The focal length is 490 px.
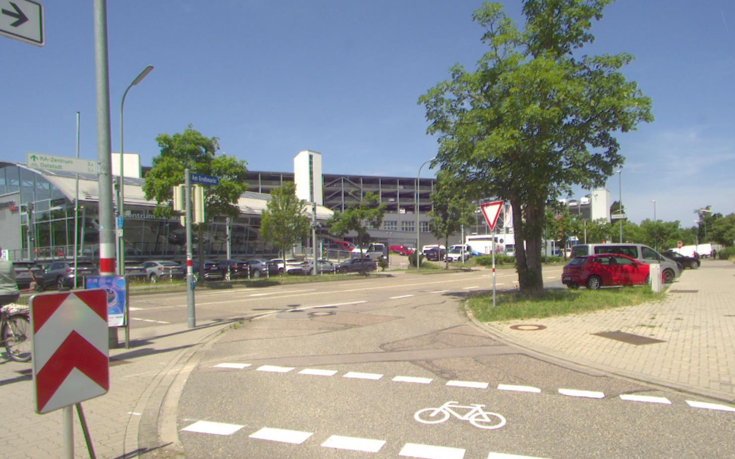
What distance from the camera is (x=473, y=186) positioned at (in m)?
14.6

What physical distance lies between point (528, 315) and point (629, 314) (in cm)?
241

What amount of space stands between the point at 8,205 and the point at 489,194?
53560mm

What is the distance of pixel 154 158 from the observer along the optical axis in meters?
26.3

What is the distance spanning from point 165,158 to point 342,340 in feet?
67.8

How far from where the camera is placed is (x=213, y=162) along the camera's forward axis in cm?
2549

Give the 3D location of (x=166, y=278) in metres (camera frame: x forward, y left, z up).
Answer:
(28.95, 11.71, -2.80)

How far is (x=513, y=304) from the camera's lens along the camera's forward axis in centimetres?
1307

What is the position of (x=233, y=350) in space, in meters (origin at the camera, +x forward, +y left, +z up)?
(8.43, 2.31, -2.01)

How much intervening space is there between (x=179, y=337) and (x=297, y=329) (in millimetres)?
2423

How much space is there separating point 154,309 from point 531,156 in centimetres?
1296

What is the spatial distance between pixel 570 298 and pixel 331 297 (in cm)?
910

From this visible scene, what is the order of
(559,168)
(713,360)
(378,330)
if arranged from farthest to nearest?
(559,168) → (378,330) → (713,360)

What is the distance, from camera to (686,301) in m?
13.8

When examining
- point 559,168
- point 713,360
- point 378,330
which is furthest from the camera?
point 559,168

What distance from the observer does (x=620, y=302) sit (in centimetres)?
1331

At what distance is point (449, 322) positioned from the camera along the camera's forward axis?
11760 millimetres

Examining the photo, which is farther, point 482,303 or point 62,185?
point 62,185

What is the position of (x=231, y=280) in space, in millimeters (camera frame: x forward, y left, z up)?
(30333, 8339, -3087)

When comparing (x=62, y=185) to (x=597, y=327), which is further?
(x=62, y=185)

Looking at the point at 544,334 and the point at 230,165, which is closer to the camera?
the point at 544,334

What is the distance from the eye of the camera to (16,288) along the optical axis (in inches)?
310

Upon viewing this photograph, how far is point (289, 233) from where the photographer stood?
36.1 metres
